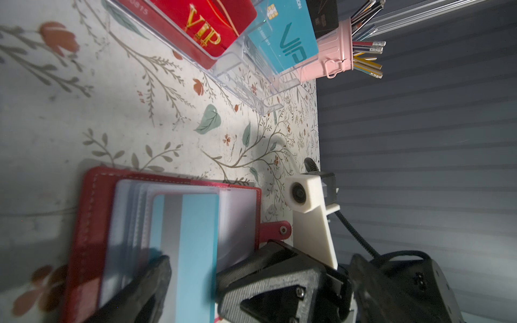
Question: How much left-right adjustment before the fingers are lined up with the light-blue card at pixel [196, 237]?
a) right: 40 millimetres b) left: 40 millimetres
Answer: b

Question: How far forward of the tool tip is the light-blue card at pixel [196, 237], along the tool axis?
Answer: 25 millimetres.

